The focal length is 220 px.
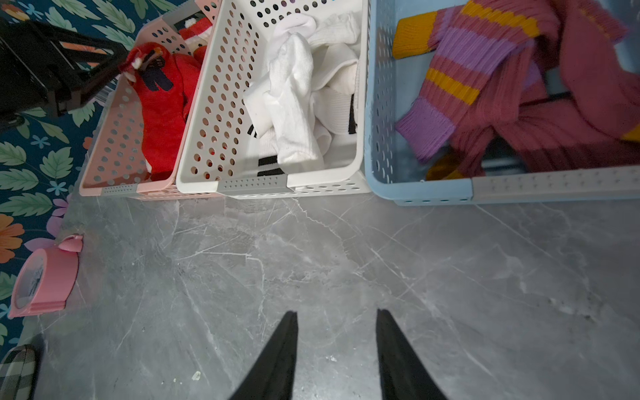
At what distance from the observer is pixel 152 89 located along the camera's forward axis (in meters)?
0.346

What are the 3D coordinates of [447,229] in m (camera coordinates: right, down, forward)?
(0.109, 0.031, 0.208)

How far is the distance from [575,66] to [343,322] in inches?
10.71

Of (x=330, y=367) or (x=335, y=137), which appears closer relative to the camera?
(x=330, y=367)

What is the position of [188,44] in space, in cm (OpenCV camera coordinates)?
(-25.6, -25.3, 40.4)

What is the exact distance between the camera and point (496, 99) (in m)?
0.161

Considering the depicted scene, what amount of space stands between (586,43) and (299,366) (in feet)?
1.153

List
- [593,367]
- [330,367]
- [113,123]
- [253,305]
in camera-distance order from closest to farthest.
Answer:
[593,367], [330,367], [253,305], [113,123]

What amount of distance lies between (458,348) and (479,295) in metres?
0.044

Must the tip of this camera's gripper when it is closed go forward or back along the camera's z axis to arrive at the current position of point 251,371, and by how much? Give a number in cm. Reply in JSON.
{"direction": "back", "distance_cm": 3.1}

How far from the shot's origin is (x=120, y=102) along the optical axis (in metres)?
0.365

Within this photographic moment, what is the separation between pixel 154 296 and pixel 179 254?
0.067m

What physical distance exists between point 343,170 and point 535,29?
161mm

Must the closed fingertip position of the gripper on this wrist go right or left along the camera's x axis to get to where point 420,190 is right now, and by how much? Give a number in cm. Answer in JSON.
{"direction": "right", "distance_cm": 5.8}

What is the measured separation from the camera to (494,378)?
170 mm

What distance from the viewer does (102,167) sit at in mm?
340

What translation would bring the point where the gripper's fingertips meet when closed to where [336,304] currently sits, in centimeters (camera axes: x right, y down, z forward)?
(0.6, 5.4, 13.2)

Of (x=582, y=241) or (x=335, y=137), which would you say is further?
(x=335, y=137)

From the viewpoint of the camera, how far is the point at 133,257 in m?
0.373

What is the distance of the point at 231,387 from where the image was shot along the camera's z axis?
244 mm

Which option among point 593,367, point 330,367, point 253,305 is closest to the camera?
point 593,367

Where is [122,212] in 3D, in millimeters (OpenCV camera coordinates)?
(-395, 32, 423)

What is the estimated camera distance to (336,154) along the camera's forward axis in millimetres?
272

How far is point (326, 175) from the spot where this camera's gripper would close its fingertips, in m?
0.103

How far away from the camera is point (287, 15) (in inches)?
13.69

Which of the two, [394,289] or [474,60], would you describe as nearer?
[474,60]

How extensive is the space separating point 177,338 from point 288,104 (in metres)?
0.311
